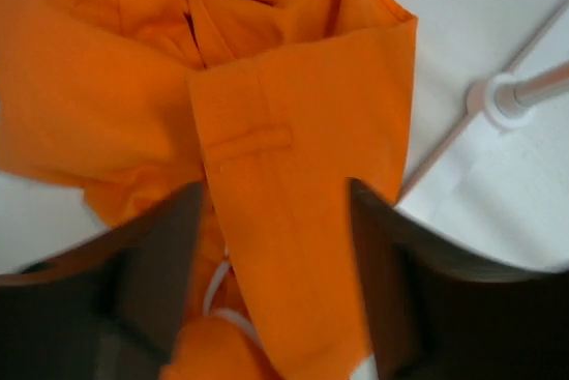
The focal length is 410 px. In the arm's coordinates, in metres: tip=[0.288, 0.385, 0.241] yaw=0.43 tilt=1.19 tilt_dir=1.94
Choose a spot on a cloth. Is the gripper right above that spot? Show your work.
Cloth: pixel (179, 34)
Where the gripper would land: (257, 218)
Error right in the picture ≈ -0.063 m
Error up in the picture ≈ 0.158 m
Picture right, in the arm's axes = (cos(yaw), sin(yaw)) = (cos(0.43), sin(0.43)) = (0.909, 0.417)
Picture up, in the arm's axes = (-sin(yaw), cos(yaw)) = (-0.417, 0.909)
Move = error right * picture right + error up * picture up = -0.063 * (0.909, 0.417) + 0.158 * (-0.417, 0.909) = (-0.123, 0.117) m
New position = tip + move = (0.288, 0.385) + (-0.123, 0.117) = (0.165, 0.502) m
Distance to move = sqrt((-0.123)^2 + 0.117^2) = 0.170 m
Lined up (within 0.02 m)? 0.170 >= 0.02, so no
